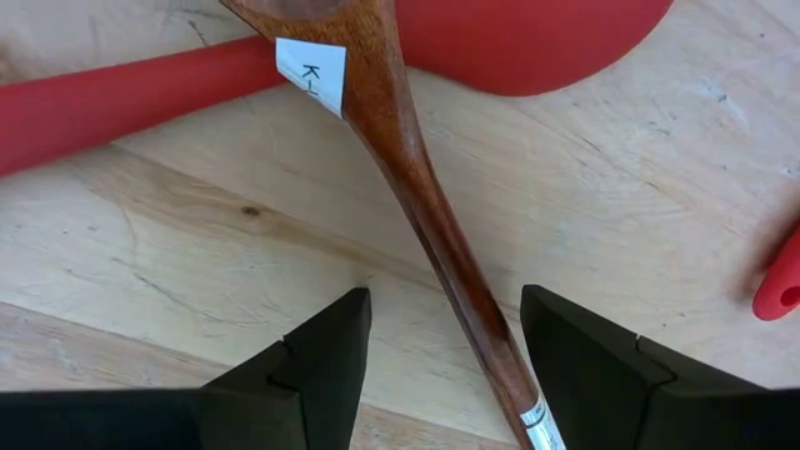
Prompt: The red silicone spoon at (x=525, y=45) or the brown wooden spoon at (x=413, y=188) — which is the hand nearer to?
Response: brown wooden spoon

